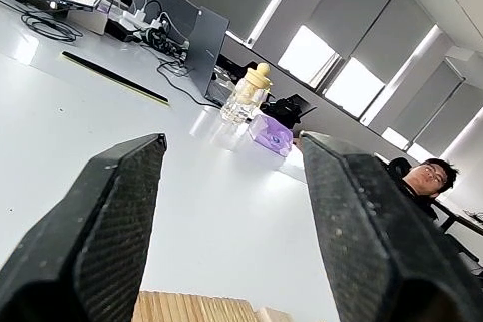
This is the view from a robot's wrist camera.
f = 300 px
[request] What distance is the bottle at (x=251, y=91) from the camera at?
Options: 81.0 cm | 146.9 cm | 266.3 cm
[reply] 81.0 cm
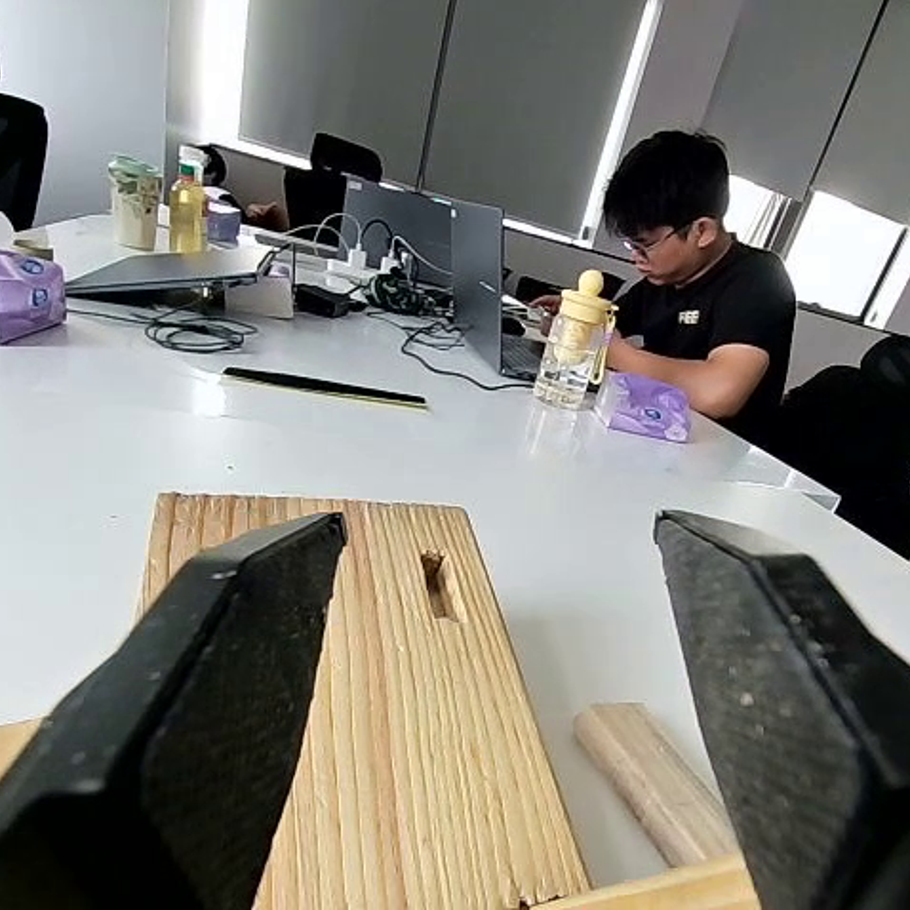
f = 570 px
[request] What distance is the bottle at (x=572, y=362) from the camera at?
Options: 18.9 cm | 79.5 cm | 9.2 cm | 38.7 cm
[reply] 79.5 cm
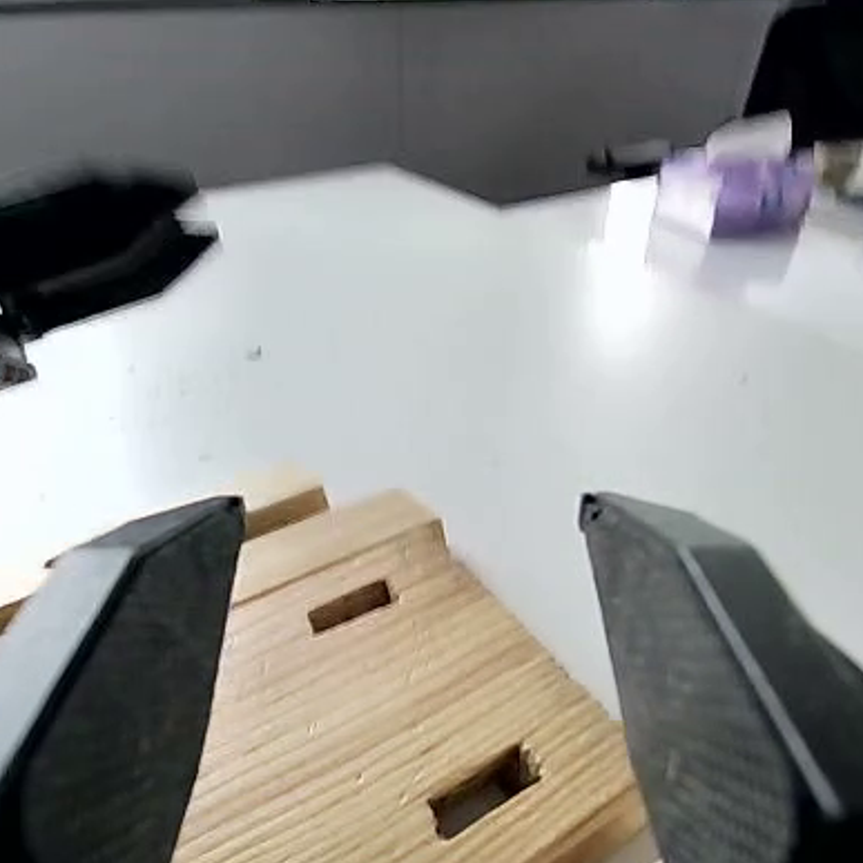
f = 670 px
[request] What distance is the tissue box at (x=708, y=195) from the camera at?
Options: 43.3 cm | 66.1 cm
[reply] 66.1 cm
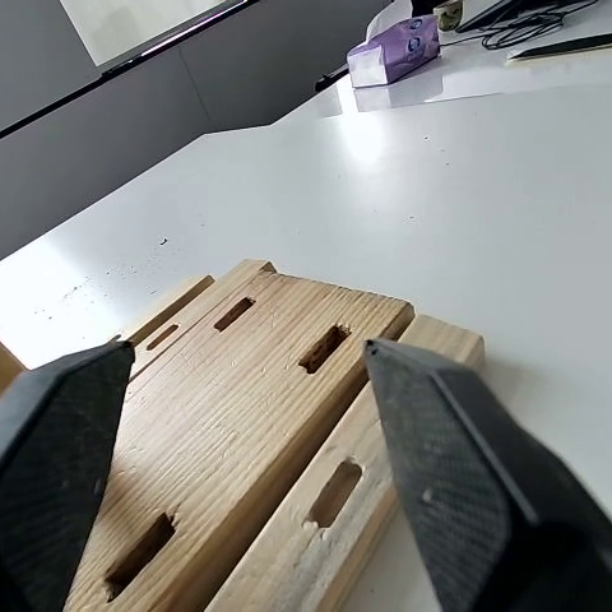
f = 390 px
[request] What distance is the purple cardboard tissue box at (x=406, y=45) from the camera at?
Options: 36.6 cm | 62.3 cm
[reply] 62.3 cm
